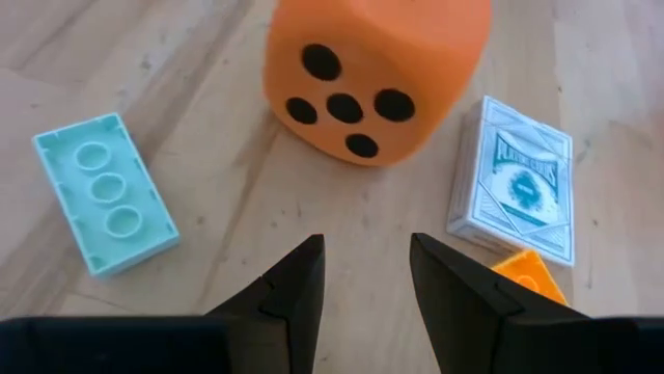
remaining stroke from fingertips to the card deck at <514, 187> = 8 cm
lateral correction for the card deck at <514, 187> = right
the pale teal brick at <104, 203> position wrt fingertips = left by 10 cm, up by 0 cm and forward by 2 cm
